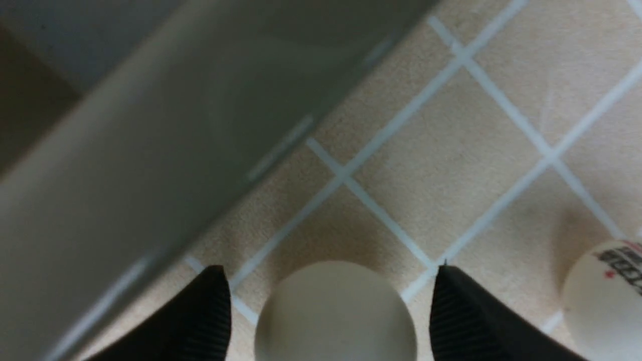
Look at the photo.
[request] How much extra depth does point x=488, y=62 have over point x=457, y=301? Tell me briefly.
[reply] Depth-wise, point x=488, y=62 exceeds point x=457, y=301 by 31 millimetres.
